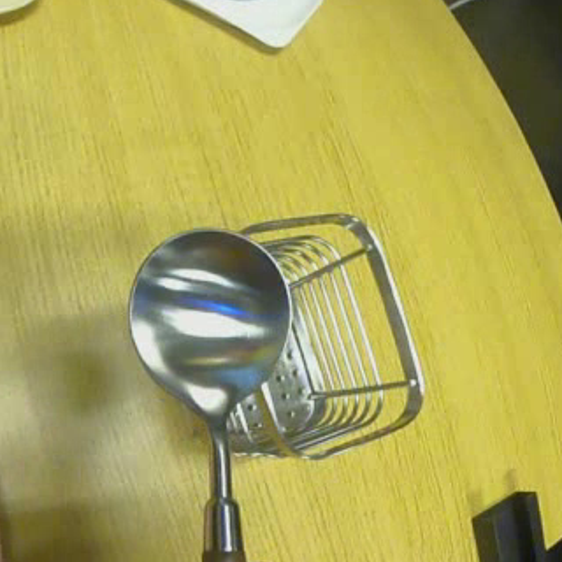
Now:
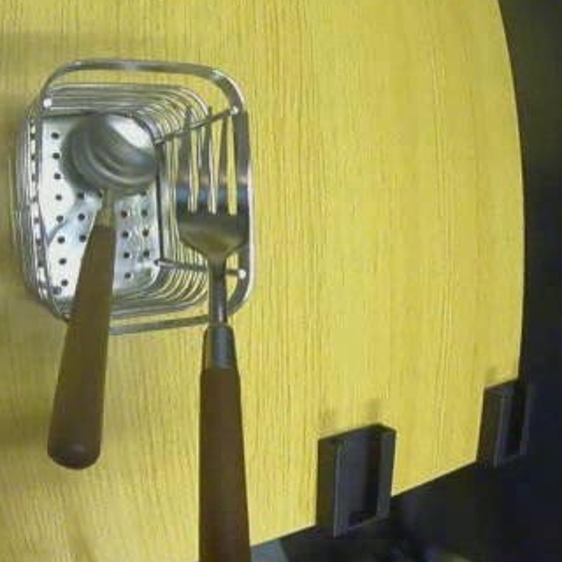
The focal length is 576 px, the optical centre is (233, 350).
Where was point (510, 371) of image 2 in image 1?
out of view
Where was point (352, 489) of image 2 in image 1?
[511, 554]
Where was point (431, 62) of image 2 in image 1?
[465, 157]
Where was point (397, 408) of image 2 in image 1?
[529, 473]
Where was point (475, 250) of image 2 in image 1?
[553, 315]
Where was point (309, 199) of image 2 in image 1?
[414, 308]
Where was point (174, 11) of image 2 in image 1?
[253, 163]
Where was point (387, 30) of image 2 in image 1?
[422, 138]
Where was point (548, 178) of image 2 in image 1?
out of view
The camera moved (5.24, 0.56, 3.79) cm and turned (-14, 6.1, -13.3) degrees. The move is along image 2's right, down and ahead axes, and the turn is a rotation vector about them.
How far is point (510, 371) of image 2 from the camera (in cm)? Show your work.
Match in image 1: out of view, so can't triangulate
Estimated depth ~ 46.4 cm
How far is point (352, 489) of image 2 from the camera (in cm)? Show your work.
Match in image 1: (511, 554)
Lens distortion: too large to triangulate
Estimated depth ~ 38.2 cm
